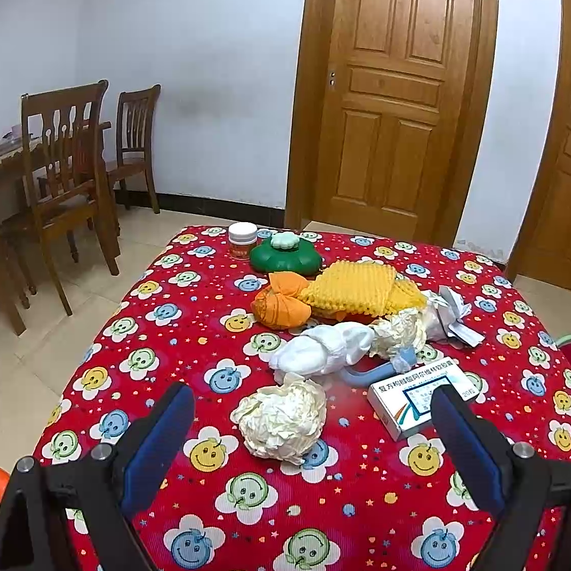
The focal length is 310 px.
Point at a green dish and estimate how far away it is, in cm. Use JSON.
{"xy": [285, 258], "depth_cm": 39.2}
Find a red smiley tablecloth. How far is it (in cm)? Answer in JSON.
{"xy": [267, 522], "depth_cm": 16.1}
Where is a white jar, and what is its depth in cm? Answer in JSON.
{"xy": [242, 240], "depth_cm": 41.0}
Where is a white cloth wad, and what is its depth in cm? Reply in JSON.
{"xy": [323, 352], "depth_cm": 24.4}
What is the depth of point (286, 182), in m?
1.68
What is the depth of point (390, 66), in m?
1.32
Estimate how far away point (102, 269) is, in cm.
134.8
